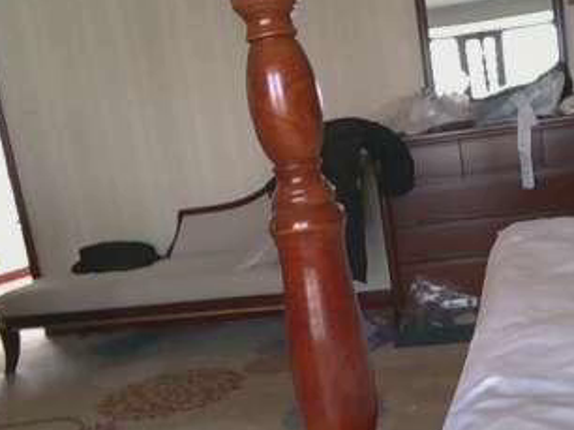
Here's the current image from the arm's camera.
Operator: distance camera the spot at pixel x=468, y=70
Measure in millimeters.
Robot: Its depth is about 3643 mm.
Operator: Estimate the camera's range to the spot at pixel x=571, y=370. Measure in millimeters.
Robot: About 768 mm.
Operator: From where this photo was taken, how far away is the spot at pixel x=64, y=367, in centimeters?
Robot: That's 371.2 cm.
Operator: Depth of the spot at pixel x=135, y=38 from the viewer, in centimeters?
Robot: Roughly 421.0 cm from the viewpoint.
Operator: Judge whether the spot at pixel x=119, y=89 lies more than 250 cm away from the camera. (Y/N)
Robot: Y.
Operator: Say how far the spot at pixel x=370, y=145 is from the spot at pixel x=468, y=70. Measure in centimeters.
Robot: ~76.9 cm
